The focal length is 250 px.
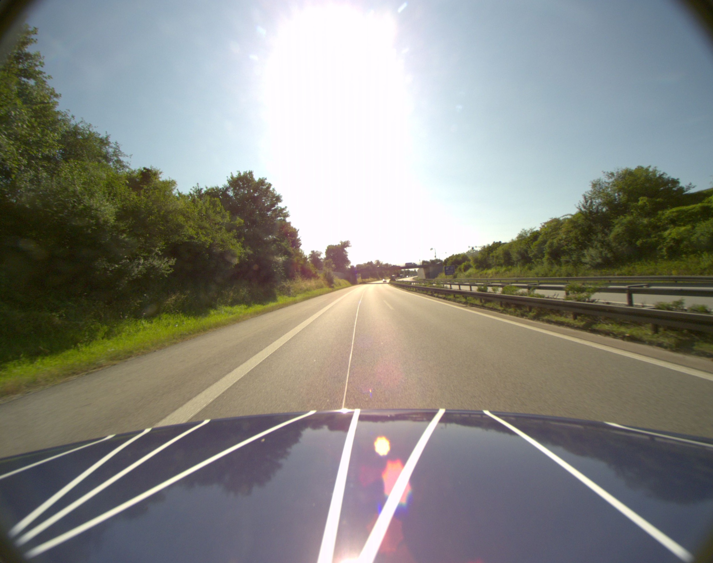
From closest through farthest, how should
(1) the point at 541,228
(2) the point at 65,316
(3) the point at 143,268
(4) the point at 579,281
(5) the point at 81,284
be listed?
(2) the point at 65,316 < (5) the point at 81,284 < (3) the point at 143,268 < (4) the point at 579,281 < (1) the point at 541,228

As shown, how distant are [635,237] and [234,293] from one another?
3383 cm

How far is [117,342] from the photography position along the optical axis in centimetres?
797

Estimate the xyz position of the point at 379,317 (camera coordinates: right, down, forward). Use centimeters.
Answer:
(98, 147, 1126)

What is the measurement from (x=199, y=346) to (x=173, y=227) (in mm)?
8018

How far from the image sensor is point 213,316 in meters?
13.6

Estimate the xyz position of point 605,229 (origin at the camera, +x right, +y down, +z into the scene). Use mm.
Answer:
(24968, -5468, 25254)

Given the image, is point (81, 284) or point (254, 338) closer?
point (254, 338)

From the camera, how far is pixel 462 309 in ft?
43.7

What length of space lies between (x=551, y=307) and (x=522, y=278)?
1305 inches

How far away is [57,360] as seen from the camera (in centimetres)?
643

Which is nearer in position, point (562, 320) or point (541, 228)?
point (562, 320)

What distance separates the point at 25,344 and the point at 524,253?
153ft

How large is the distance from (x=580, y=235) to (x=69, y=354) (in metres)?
38.5

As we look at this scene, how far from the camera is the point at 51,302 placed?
26.6 ft

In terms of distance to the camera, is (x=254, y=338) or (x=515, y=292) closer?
(x=254, y=338)

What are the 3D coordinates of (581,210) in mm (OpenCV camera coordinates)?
(24478, -8116, 27467)

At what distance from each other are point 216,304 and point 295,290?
17461 millimetres

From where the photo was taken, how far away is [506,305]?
10550 mm

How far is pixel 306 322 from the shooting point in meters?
10.3

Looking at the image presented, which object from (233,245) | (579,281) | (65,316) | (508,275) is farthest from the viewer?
(508,275)

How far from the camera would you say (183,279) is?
49.4 ft

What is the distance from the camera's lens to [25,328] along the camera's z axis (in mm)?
6736
